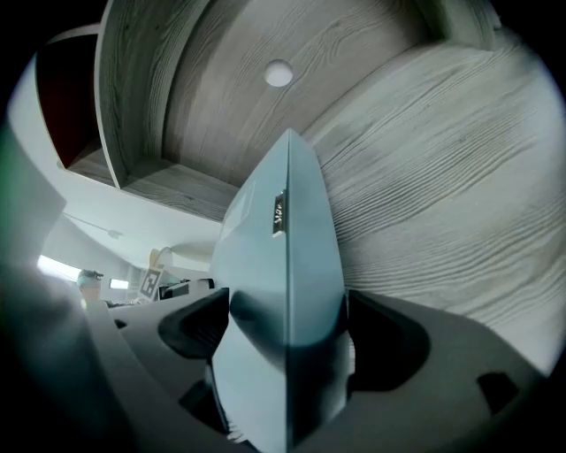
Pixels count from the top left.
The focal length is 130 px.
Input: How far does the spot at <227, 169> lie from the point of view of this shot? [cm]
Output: 32.8 centimeters.
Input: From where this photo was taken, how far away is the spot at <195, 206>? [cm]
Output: 29.3 centimeters.
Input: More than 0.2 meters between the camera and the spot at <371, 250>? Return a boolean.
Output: False
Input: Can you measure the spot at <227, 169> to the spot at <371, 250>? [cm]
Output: 36.9 centimeters.
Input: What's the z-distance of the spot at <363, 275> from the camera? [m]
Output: 0.102 meters.
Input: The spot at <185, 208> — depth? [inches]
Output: 10.8 inches.
